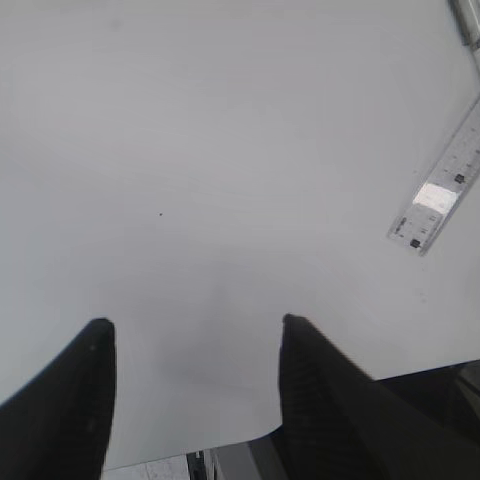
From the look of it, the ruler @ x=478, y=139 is thirty-two centimetres from the camera.
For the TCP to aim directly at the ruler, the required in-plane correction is nineteen centimetres to the right and one centimetre up.
